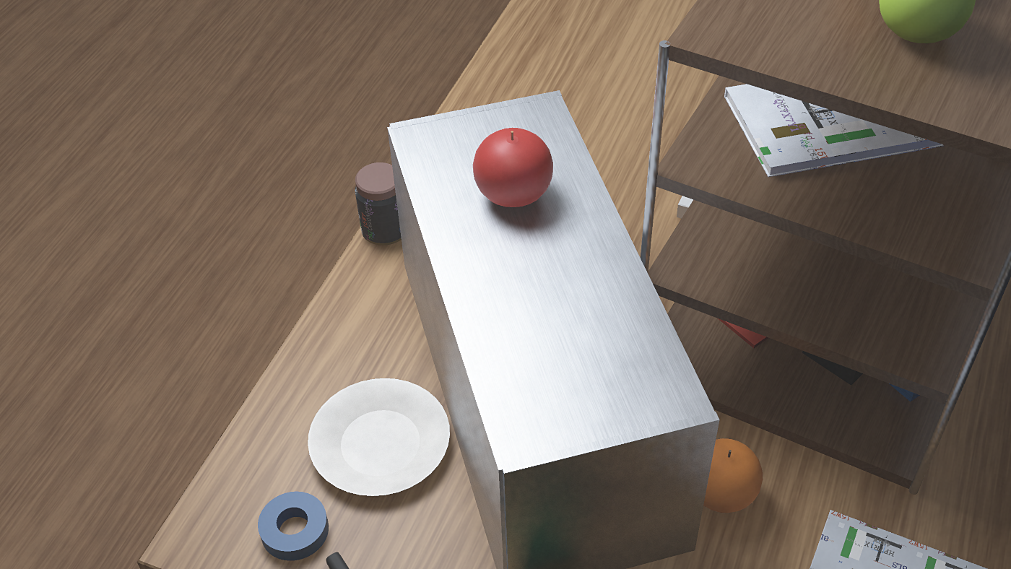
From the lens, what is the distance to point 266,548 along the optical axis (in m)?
1.223

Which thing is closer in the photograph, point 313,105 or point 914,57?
point 914,57

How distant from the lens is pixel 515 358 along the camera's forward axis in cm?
110.1

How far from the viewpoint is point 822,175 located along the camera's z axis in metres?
1.126

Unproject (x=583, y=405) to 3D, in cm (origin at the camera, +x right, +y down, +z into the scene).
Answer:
(6.8, 10.7, 106.4)

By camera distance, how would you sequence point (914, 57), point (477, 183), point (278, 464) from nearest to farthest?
point (914, 57), point (477, 183), point (278, 464)

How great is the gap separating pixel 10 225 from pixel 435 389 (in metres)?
1.417

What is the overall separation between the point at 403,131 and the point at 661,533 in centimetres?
50.7

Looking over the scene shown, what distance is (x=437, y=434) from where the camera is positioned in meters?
1.303

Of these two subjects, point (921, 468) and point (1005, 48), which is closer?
point (1005, 48)

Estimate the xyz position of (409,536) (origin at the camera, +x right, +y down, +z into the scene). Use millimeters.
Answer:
(-98, 258, 1237)

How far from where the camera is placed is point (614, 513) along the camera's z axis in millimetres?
1119

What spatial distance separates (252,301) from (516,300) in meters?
1.222

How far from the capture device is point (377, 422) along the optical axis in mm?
1327

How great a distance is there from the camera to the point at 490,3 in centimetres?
288.5

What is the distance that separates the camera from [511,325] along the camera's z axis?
1.127 meters

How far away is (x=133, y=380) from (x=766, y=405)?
4.139 ft

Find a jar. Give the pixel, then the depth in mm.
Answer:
[378,203], 1454 mm
